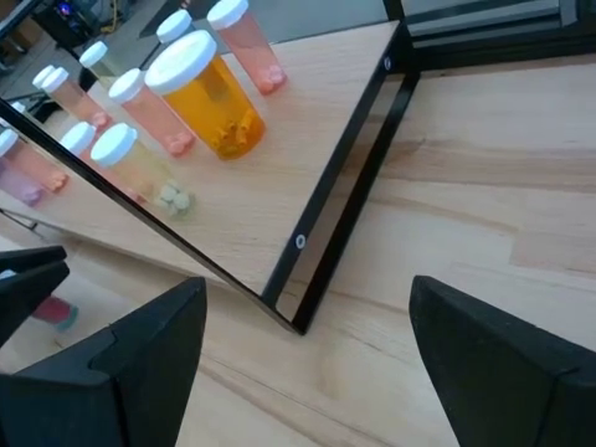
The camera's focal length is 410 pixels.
<question>The pink medicine bottle seen at (231, 19): offset from the fingertips, in the hand frame? Use a full sentence.</question>
<answer>The move that takes the tool tip to the pink medicine bottle seen at (231, 19), in its own frame, is 1.2 inches left, 3.2 inches up and 5.8 inches forward.</answer>
<question>What offset, measured in the gripper's frame, separates the fingertips from the cap seen at (184, 60)? Use a full sentence.</question>
<answer>The fingertips will meet the cap seen at (184, 60) after a gripper-frame move of 2.0 inches left, 2.4 inches up and 4.5 inches forward.</answer>
